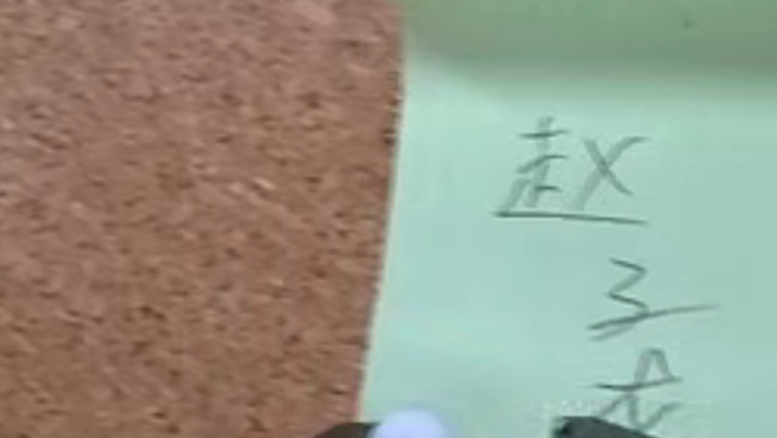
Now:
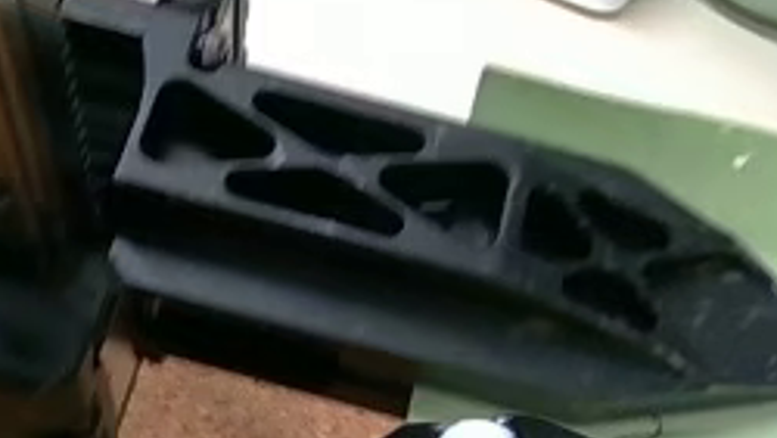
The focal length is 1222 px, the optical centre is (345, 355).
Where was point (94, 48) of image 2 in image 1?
out of view
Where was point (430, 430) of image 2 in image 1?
on the gripper
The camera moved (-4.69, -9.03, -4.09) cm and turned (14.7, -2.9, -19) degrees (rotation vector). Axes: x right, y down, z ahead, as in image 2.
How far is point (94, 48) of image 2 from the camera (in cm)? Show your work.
Same point in image 1: out of view, so can't triangulate
Depth: about 12.1 cm
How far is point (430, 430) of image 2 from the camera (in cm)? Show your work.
Same point in image 1: it moves with the camera, so can't triangulate
Depth: about 10.2 cm
